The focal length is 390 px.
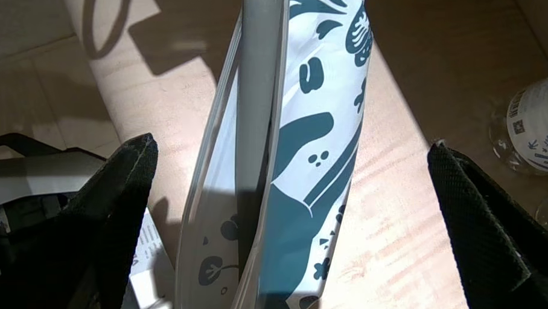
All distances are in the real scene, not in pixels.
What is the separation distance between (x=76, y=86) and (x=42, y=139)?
0.161 m

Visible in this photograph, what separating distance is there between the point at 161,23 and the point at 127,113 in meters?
0.072

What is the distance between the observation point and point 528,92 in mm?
288

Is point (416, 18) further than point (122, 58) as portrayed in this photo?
Yes

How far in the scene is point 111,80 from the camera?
0.282m

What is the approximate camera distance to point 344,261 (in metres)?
0.277

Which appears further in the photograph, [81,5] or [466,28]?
[466,28]

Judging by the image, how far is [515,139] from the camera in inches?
11.52

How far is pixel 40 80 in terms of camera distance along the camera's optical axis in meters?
0.998

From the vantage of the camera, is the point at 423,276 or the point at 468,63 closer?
the point at 423,276

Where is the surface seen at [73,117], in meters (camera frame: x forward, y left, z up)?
(0.994, 0.518, 0.095)

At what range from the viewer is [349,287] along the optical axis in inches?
10.79

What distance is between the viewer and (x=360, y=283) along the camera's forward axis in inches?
10.88

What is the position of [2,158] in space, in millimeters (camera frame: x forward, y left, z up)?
(749, 537, -7)

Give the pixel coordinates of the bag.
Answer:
[296, 185]

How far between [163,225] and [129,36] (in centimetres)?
14.0

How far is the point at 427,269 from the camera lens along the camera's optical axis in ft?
0.944

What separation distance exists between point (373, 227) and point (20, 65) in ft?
3.485
